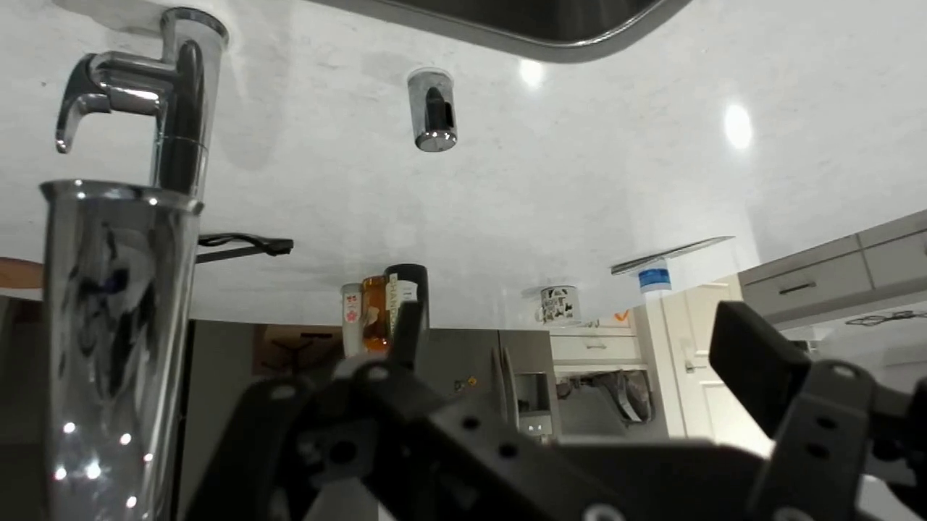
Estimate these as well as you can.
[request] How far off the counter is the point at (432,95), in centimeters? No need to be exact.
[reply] 3
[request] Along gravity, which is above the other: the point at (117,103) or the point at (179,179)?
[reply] point at (179,179)
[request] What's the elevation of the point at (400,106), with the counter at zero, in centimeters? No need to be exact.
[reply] 0
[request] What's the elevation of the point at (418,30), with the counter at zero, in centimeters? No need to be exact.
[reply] 0
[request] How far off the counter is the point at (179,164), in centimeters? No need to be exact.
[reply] 13
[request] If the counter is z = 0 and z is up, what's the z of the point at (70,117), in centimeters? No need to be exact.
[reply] 10
